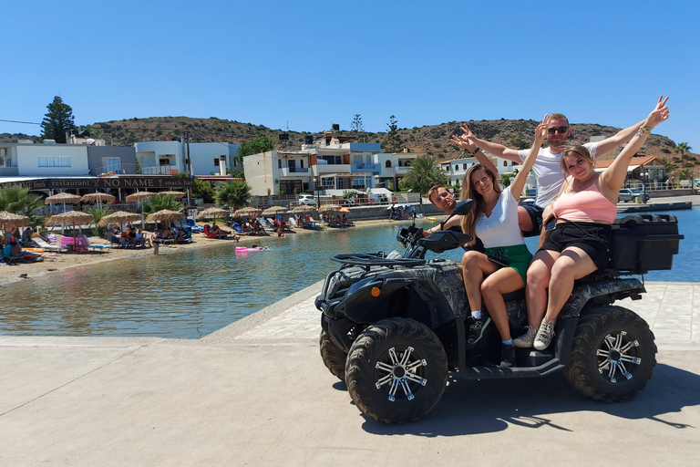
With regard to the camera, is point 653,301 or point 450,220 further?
point 653,301

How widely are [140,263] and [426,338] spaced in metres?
24.1

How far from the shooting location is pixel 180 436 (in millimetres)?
4215

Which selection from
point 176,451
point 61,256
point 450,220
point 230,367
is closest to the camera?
point 176,451

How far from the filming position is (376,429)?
166 inches

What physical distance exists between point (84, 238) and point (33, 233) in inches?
118

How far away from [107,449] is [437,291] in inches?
107

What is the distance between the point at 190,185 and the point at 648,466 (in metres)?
52.2

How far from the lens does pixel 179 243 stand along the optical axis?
116 feet

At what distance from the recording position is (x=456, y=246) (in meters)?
4.37

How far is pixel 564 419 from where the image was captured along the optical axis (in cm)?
423

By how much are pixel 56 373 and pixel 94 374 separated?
0.47 meters

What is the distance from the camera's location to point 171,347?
690 centimetres

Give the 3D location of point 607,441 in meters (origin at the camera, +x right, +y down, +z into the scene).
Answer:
(1.76, 1.42, 3.81)

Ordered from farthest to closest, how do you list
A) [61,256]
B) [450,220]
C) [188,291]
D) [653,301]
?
[61,256], [188,291], [653,301], [450,220]

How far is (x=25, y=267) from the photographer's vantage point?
23.2 metres

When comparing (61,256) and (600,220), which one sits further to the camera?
(61,256)

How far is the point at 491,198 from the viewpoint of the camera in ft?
15.8

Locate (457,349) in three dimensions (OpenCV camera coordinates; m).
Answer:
(0.85, 0.93, 4.44)

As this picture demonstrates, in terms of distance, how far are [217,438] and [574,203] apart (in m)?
3.38

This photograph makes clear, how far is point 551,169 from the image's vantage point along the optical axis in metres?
5.56

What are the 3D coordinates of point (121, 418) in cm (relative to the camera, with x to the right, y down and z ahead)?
(-191, 154, 466)

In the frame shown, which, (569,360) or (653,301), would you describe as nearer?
(569,360)
